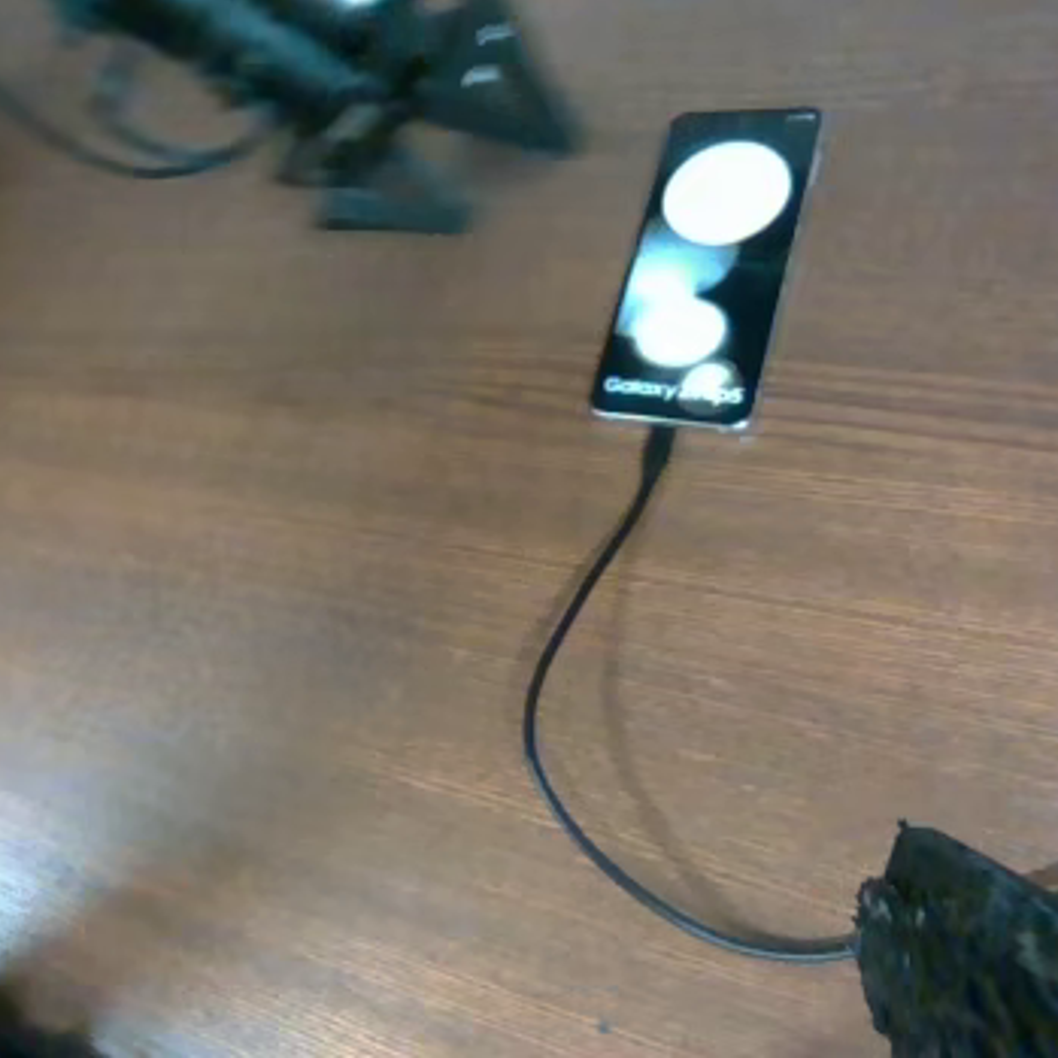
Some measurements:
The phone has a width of 7.0 cm.
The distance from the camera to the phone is 43.5 cm.
